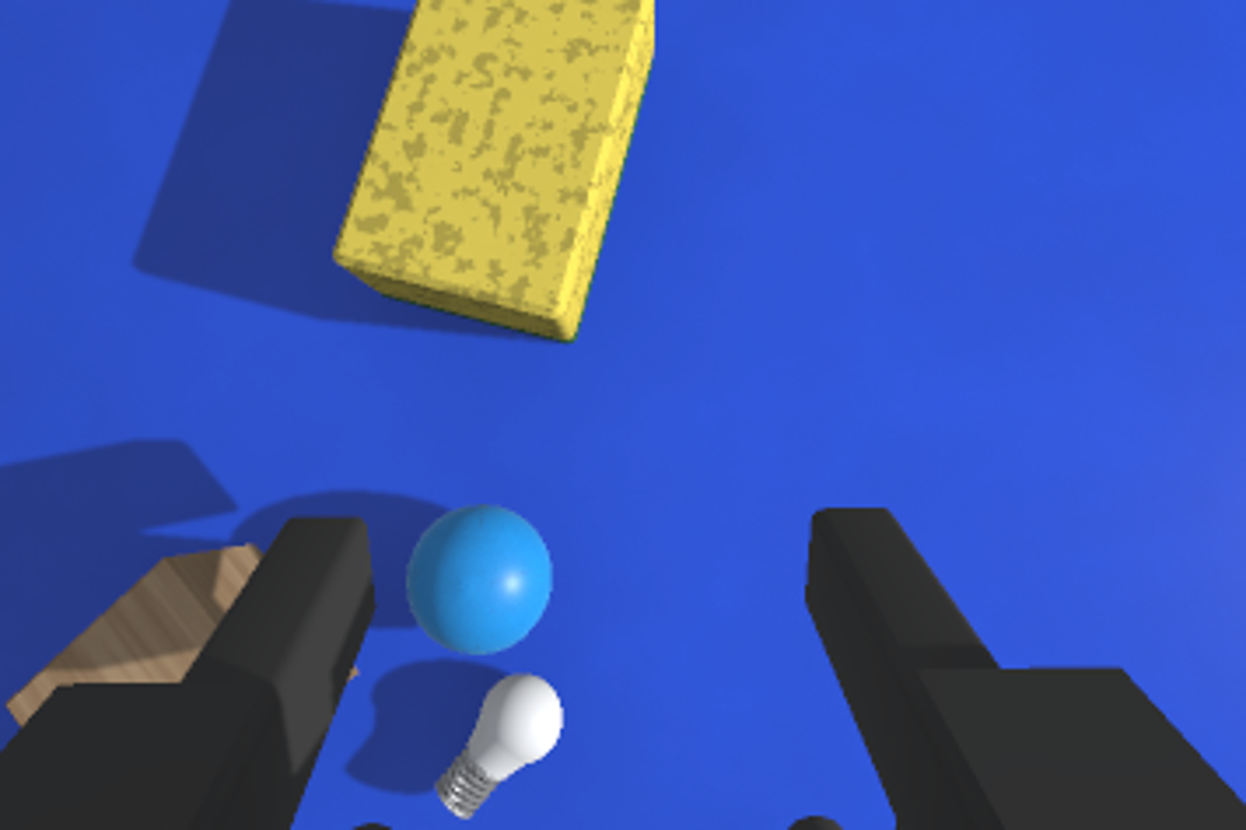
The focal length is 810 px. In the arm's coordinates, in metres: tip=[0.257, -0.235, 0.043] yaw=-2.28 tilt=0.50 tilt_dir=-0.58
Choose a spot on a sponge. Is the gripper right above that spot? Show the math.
Sponge: pixel (502, 138)
Going straight down, the gripper lands at: (610, 532)
Gap right in the image ≈ -0.024 m
Gap up in the image ≈ 0.095 m
Image right, in the arm's axes = (cos(yaw), sin(yaw)) = (cos(-2.28), sin(-2.28)) = (-0.651, -0.759)
Image up, in the arm's axes = (-sin(yaw), cos(yaw)) = (0.759, -0.651)
Move = gap right * image right + gap up * image up = -0.024 * (-0.651, -0.759) + 0.095 * (0.759, -0.651) = (0.088, -0.044) m
Target = tip + move = (0.257, -0.235) + (0.088, -0.044) = (0.345, -0.279) m
Length of the move = sqrt(0.088^2 + (-0.044)^2) = 0.098 m
Lined up (within 0.02 m)? 0.098 >= 0.02, so no
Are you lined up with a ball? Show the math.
Ball: pixel (477, 579)
Going straight down, the gripper lands at: (610, 532)
Gap right in the image ≈ -0.029 m
Gap up in the image ≈ -0.008 m
Image right, in the arm's axes = (cos(yaw), sin(yaw)) = (cos(-2.28), sin(-2.28)) = (-0.651, -0.759)
Image up, in the arm's axes = (-sin(yaw), cos(yaw)) = (0.759, -0.651)
Move = gap right * image right + gap up * image up = -0.029 * (-0.651, -0.759) + (-0.008) * (0.759, -0.651) = (0.013, 0.027) m
Target = tip + move = (0.257, -0.235) + (0.013, 0.027) = (0.270, -0.208) m
Length of the move = sqrt(0.013^2 + 0.027^2) = 0.030 m
Lined up (within 0.02 m)? 0.030 >= 0.02, so no
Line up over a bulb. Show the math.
Bulb: pixel (502, 740)
Going straight down, the gripper lands at: (610, 532)
Gap right in the image ≈ -0.025 m
Gap up in the image ≈ -0.046 m
Image right, in the arm's axes = (cos(yaw), sin(yaw)) = (cos(-2.28), sin(-2.28)) = (-0.651, -0.759)
Image up, in the arm's axes = (-sin(yaw), cos(yaw)) = (0.759, -0.651)
Move = gap right * image right + gap up * image up = -0.025 * (-0.651, -0.759) + (-0.046) * (0.759, -0.651) = (-0.019, 0.049) m
Target = tip + move = (0.257, -0.235) + (-0.019, 0.049) = (0.238, -0.186) m
Length of the move = sqrt((-0.019)^2 + 0.049^2) = 0.053 m
Already lined up (within 0.02 m)? 0.053 >= 0.02, so no
